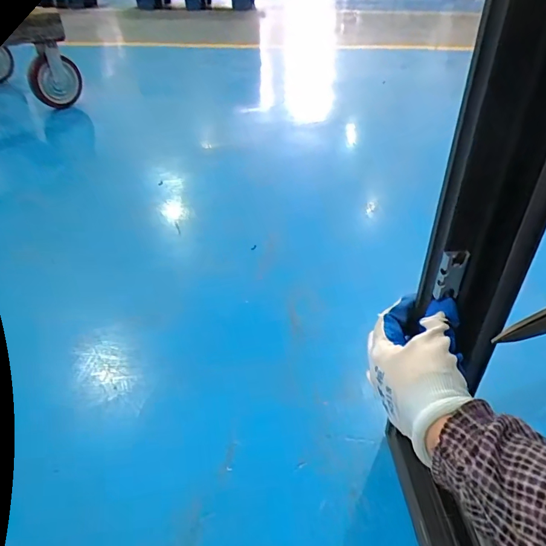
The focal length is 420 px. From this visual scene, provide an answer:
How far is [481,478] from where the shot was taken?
0.24 metres

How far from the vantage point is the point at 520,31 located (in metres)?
0.24

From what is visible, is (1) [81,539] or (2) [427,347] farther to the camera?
(1) [81,539]

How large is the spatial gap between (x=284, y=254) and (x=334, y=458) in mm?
1282

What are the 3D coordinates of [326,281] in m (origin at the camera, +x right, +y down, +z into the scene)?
(0.250, 0.038, 1.954)

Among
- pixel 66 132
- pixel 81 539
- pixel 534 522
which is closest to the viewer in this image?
pixel 534 522

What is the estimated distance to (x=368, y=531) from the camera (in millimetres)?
450

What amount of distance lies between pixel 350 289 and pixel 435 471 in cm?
175.6

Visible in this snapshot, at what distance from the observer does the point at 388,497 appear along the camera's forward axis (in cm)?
47.8

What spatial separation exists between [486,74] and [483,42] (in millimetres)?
18

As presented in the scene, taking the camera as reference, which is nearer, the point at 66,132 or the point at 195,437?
the point at 195,437

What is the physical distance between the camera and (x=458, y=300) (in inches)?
13.88

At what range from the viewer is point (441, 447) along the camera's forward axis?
284 millimetres

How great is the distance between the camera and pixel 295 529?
0.45m

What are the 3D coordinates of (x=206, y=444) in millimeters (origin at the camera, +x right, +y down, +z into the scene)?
(-82, 213, 519)

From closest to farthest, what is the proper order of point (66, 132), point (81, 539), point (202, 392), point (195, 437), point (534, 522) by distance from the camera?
point (534, 522) < point (81, 539) < point (195, 437) < point (202, 392) < point (66, 132)

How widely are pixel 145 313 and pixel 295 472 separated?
3.842 ft

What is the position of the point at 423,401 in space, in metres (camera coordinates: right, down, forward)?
(0.109, 0.093, 0.303)

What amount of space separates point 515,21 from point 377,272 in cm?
192.0

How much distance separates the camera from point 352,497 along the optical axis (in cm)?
47.5

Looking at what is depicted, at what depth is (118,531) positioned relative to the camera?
434mm

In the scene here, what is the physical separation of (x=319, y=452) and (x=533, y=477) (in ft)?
1.05

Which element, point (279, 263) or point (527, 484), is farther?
point (279, 263)
